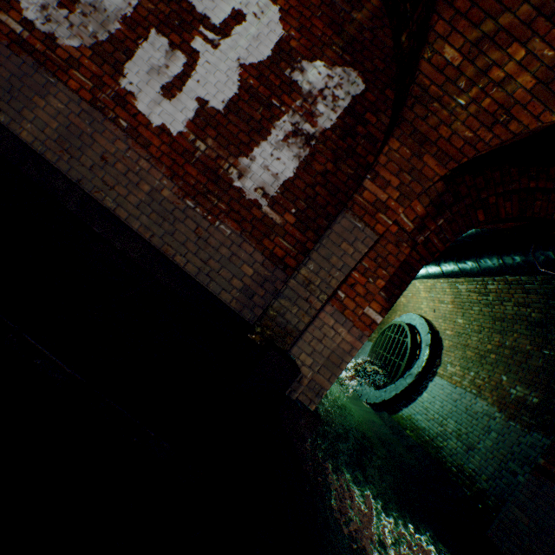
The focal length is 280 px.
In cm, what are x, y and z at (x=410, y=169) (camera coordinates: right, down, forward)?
(137, -111, 285)

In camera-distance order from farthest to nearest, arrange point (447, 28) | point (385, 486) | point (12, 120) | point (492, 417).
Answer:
1. point (492, 417)
2. point (385, 486)
3. point (12, 120)
4. point (447, 28)

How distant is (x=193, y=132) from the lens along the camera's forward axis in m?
3.02

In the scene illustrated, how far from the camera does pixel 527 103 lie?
8.25 feet

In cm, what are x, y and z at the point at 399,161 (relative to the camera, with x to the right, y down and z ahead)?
(125, -119, 285)

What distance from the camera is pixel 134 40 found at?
9.89 ft

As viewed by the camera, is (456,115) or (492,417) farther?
(492,417)

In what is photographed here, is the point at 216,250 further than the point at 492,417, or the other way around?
the point at 492,417

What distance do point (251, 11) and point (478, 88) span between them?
253 centimetres

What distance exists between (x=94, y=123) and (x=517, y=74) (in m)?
4.11

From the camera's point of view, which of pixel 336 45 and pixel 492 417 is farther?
pixel 492 417

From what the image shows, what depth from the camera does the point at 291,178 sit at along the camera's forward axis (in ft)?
10.0

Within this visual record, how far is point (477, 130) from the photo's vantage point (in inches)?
106

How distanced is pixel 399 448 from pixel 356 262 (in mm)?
5740

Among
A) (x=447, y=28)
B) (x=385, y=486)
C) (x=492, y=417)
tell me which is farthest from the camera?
(x=492, y=417)

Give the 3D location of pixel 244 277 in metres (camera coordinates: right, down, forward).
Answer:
(-0.35, 0.00, 3.00)

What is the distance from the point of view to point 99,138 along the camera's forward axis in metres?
2.96

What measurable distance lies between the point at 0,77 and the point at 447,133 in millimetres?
4653

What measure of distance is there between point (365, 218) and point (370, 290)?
0.75 m

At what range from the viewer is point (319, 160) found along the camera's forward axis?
3.09 meters

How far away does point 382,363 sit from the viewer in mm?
9531

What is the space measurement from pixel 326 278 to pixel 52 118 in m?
3.35

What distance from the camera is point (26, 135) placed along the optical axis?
292cm
